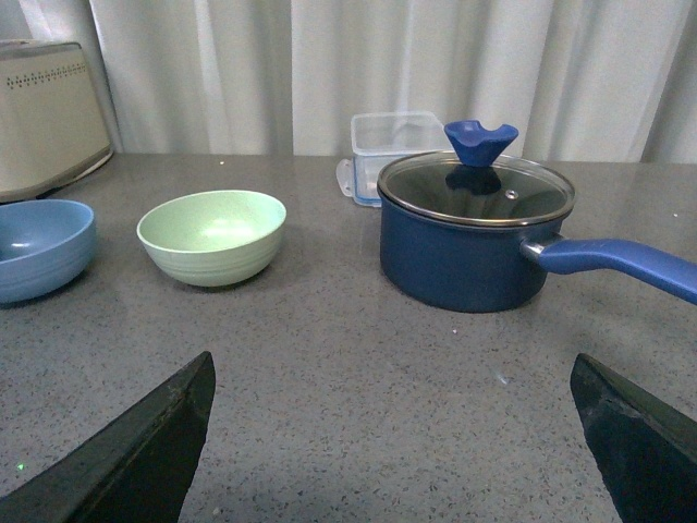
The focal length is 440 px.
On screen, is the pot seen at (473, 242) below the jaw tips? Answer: No.
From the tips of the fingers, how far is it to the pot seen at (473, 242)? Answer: About 24.9 centimetres straight-line.
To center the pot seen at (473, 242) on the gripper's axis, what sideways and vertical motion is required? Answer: Move the gripper 8.6 centimetres to the right and 8.0 centimetres down.
